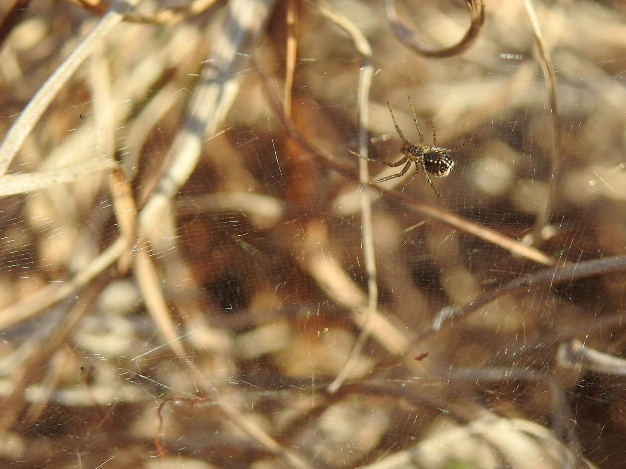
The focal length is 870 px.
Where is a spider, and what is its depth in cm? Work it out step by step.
Position in the image: (419, 155)
Edge pixels: (348, 150), (455, 163)
Span in the image = sqrt((455 - 348)^2 + (163 - 150)^2) = 108 px
Physical span ≈ 1.3 cm
Depth = focal length * physical span / span in the image = 870 * 1.3 / 108 = 10.5 cm
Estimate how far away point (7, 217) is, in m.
0.098
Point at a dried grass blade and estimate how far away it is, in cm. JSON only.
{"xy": [35, 113], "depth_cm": 9.6}
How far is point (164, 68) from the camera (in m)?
0.112
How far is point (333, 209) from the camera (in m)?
0.101
